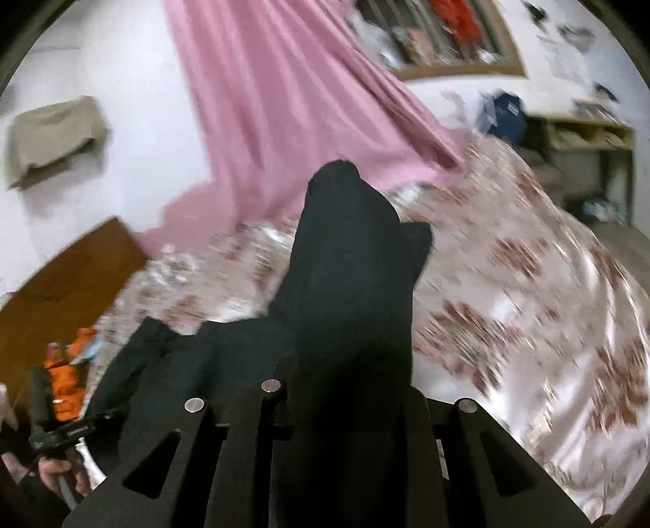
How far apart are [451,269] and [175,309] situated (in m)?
0.683

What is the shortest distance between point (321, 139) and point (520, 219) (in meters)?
0.844

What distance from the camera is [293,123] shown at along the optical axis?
0.974 meters

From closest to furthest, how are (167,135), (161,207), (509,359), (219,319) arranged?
(509,359)
(219,319)
(167,135)
(161,207)

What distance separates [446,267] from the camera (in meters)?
0.437

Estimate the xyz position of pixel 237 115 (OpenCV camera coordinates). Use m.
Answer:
(-0.402, -0.721, 0.913)

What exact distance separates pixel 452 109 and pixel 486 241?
85.4cm

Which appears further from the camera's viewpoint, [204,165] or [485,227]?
[204,165]

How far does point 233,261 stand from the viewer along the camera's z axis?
0.815m

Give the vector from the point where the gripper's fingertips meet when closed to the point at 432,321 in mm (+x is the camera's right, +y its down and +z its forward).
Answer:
(142, 28, 185)

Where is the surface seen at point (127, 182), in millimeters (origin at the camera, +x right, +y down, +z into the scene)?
(-1286, -593, 1146)

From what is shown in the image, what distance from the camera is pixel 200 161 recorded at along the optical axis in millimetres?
1106

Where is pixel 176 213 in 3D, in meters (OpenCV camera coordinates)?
(-0.901, -0.363, 1.271)

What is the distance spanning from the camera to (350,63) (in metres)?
0.738

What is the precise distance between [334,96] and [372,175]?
38.8 centimetres

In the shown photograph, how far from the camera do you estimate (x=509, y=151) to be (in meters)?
0.637

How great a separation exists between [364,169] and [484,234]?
2.083 feet

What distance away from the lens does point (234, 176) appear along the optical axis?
3.411 feet

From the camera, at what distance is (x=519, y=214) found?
0.534 m

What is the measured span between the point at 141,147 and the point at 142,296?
0.884 meters

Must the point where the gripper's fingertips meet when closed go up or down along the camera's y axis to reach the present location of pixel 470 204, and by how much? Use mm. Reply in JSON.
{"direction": "up", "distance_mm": 260}

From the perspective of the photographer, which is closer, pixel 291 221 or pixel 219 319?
pixel 219 319

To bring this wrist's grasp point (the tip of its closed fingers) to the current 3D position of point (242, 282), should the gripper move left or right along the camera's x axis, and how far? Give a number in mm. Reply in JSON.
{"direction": "left", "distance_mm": 234}

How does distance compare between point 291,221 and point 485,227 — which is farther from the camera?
point 291,221

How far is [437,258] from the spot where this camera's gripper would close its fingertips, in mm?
410

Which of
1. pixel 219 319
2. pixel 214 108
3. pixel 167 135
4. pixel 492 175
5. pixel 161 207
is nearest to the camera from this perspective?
pixel 219 319

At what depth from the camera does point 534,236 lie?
17.79 inches
